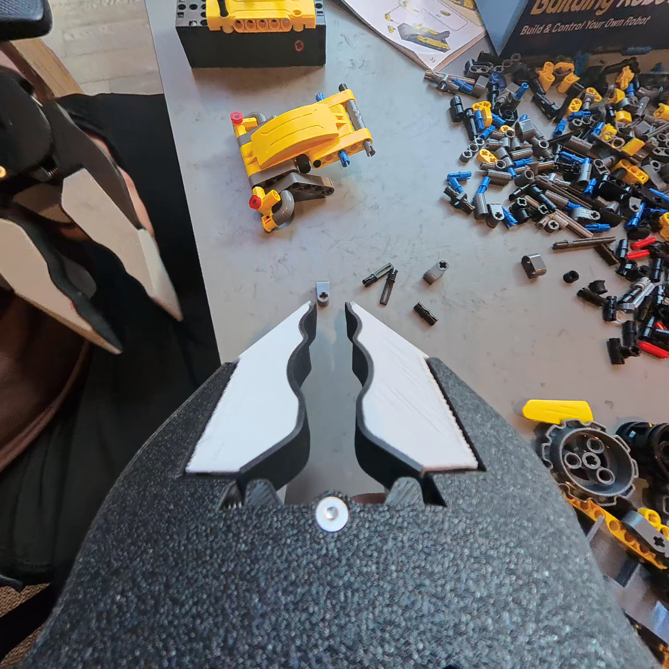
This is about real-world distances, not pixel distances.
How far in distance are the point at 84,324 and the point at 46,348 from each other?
6.8cm

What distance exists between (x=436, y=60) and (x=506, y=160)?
0.361ft

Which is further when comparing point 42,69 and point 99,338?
point 42,69

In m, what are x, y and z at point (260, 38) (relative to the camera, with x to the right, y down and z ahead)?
(-0.054, -0.213, 0.203)

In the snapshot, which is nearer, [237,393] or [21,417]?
[237,393]

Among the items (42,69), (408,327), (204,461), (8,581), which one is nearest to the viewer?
(204,461)

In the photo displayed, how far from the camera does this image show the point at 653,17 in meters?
0.220

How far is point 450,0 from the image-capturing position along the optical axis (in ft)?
0.814

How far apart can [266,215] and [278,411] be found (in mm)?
144

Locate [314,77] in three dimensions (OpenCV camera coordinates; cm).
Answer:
(-1.6, -20.3, 22.1)

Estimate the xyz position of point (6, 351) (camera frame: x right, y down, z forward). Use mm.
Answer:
(-225, 12, 192)

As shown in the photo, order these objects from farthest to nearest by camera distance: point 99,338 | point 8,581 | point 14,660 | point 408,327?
point 14,660 → point 8,581 → point 99,338 → point 408,327

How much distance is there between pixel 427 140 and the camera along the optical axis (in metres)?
0.209

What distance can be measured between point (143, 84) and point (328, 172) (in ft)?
4.734

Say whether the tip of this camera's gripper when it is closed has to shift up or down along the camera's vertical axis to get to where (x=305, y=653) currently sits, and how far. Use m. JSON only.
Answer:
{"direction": "down", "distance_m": 0.056}

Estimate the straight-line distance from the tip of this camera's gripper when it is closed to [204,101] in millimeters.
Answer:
195

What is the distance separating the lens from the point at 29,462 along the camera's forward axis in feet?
0.710

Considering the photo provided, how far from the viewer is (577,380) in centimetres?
16.7

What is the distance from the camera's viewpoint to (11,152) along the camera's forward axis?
15.2cm

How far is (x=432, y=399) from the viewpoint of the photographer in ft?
0.266

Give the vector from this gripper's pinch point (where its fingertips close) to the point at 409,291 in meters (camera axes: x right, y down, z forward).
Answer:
(0.048, -0.013, 0.025)

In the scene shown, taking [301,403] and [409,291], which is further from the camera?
[409,291]

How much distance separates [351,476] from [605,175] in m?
0.260

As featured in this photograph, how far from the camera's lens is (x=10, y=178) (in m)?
0.157

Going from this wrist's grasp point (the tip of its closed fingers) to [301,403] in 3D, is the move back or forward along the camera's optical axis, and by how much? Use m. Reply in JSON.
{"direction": "back", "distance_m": 0.073}

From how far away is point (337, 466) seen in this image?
0.487 feet

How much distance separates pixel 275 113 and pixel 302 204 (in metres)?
0.083
